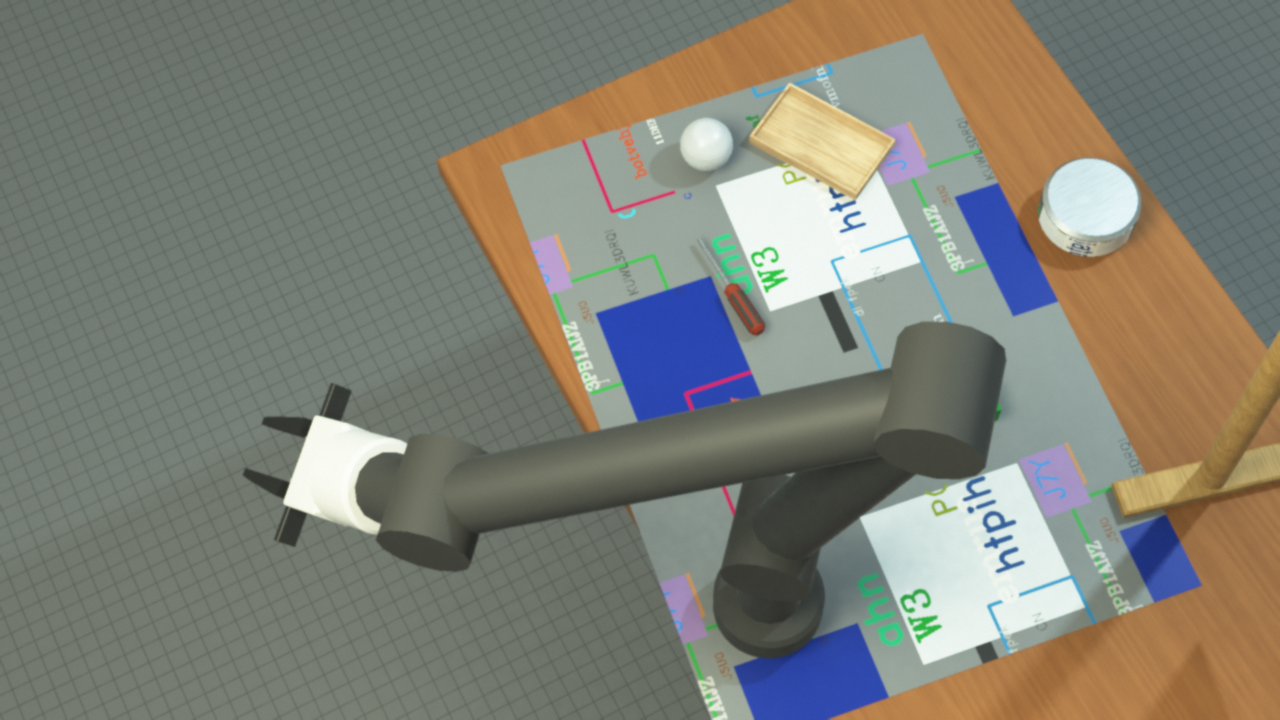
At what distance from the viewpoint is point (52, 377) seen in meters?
2.59

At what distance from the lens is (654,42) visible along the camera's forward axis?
280.0 cm

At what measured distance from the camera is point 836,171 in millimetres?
1816

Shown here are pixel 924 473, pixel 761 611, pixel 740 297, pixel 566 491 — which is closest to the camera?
pixel 924 473

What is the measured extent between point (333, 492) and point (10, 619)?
1163mm

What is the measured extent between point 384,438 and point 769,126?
557 mm

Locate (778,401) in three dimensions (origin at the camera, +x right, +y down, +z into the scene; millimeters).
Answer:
(86, 26, 1262)

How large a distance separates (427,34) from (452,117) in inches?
5.59

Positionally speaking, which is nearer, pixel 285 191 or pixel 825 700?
pixel 825 700

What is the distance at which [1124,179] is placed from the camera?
1.77m

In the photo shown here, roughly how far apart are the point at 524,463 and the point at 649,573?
1140 mm

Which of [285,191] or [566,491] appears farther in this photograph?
[285,191]

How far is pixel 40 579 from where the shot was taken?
2.47 metres

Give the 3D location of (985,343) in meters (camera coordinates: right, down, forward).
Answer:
(0.207, -0.010, 1.217)

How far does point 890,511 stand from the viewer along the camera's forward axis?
1.68 metres

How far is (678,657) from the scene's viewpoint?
2415 millimetres

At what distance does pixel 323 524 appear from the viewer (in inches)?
98.30
